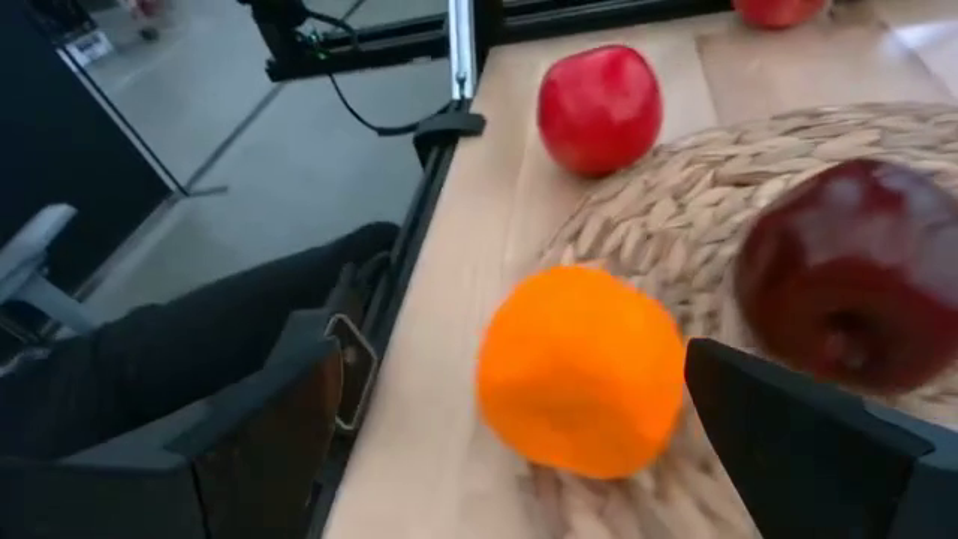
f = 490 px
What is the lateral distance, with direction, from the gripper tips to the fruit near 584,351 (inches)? Estimate: 0.9 inches right.
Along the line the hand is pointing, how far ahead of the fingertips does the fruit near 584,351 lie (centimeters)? I'd say 3.2 centimeters.
